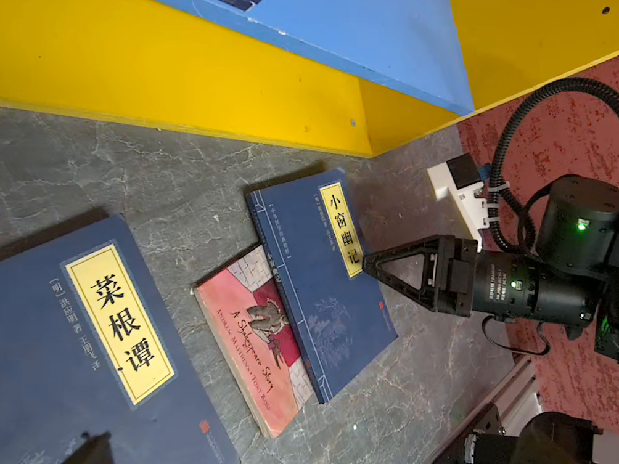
real length of the pink book near column 238, row 296?
Answer: 13.1 centimetres
How far would I have to move to get from the pink book near column 238, row 296 to the navy book near column 32, row 355 in a straight line?
Answer: 14.4 centimetres
The navy book near column 32, row 355 or the pink book near column 238, row 296, which one's closer?
Answer: the navy book
